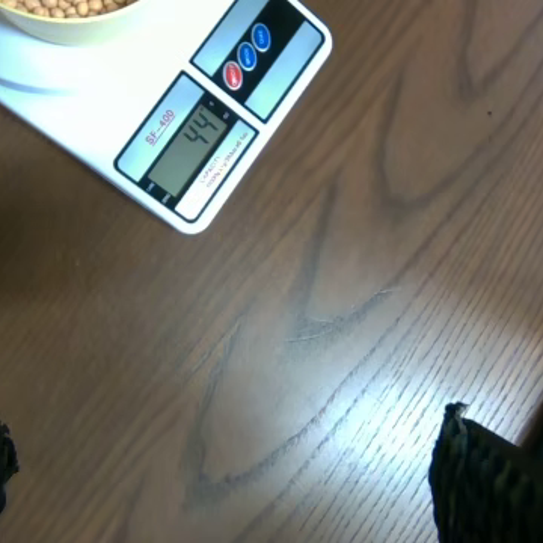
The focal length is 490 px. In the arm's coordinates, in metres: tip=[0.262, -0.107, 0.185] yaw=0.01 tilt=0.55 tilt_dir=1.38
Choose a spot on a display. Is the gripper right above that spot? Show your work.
Display: at (198, 144)
Spot straight below the gripper: (184, 355)
Offset right in the image ≈ 0.005 m
Offset up in the image ≈ 0.120 m
Image right, in the arm's axes = (cos(yaw), sin(yaw)) = (cos(0.01), sin(0.01)) = (1.000, 0.010)
Image up, in the arm's axes = (-sin(yaw), cos(yaw)) = (-0.010, 1.000)
Move = offset right × image right + offset up × image up = 0.005 × (1.000, 0.010) + 0.120 × (-0.010, 1.000) = (0.004, 0.120) m
Goal = tip + move = (0.262, -0.107) + (0.004, 0.120) = (0.266, 0.013) m
Length of the move = √(0.004² + 0.120²) = 0.120 m
Lined up (within 0.02 m)? 0.120 ≥ 0.02, so no
